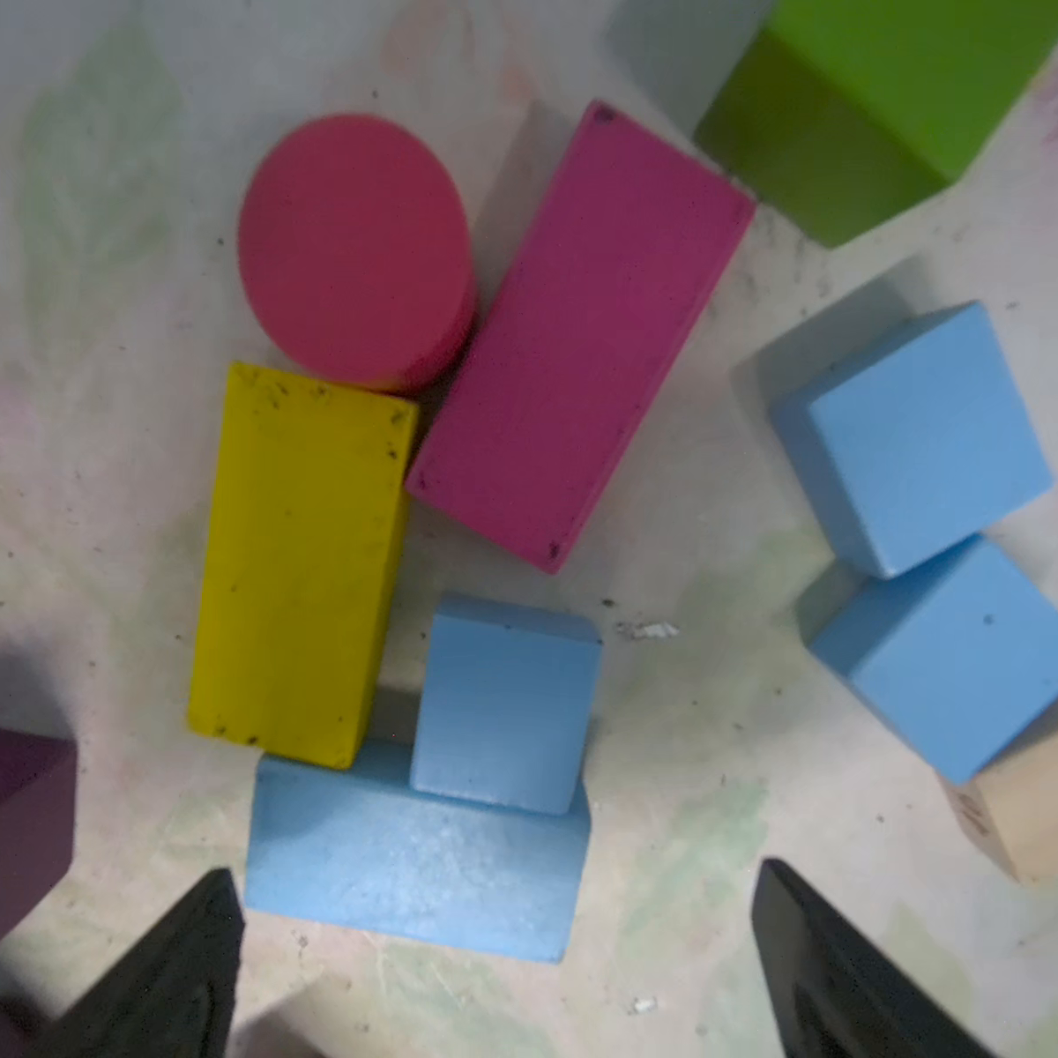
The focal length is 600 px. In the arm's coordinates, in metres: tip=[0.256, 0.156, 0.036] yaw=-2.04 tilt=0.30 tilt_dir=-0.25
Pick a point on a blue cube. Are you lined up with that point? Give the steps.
Blue cube: pixel (504, 706)
Spot straight below the gripper: (491, 849)
Error right in the picture ≈ 0.003 m
Error up in the picture ≈ 0.024 m
Picture right, in the arm's axes = (cos(yaw), sin(yaw)) = (cos(-2.04), sin(-2.04)) = (-0.452, -0.892)
Picture up, in the arm's axes = (-sin(yaw), cos(yaw)) = (0.892, -0.452)
Move = error right * picture right + error up * picture up = 0.003 * (-0.452, -0.892) + 0.024 * (0.892, -0.452) = (0.020, -0.014) m
Goal = tip + move = (0.256, 0.156) + (0.020, -0.014) = (0.276, 0.142) m
Distance to move = sqrt(0.020^2 + (-0.014)^2) = 0.024 m
Lined up (within 0.02 m)? 0.024 >= 0.02, so no
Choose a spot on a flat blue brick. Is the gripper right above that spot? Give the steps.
Flat blue brick: pixel (415, 852)
Spot straight below the gripper: (491, 849)
Error right in the picture ≈ -0.013 m
Error up in the picture ≈ -0.001 m
Picture right, in the arm's axes = (cos(yaw), sin(yaw)) = (cos(-2.04), sin(-2.04)) = (-0.452, -0.892)
Picture up, in the arm's axes = (-sin(yaw), cos(yaw)) = (0.892, -0.452)
Move = error right * picture right + error up * picture up = -0.013 * (-0.452, -0.892) + (-0.001) * (0.892, -0.452) = (0.005, 0.012) m
Goal = tip + move = (0.256, 0.156) + (0.005, 0.012) = (0.261, 0.168) m
Distance to move = sqrt(0.005^2 + 0.012^2) = 0.013 m
Lined up (within 0.02 m)? 0.013 < 0.02, so yes
